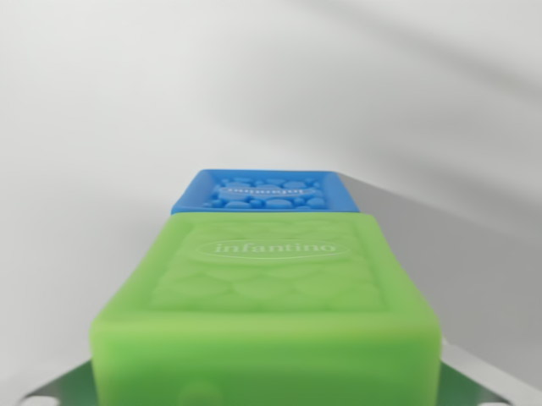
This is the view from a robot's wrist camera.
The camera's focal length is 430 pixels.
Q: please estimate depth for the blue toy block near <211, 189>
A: 142 millimetres
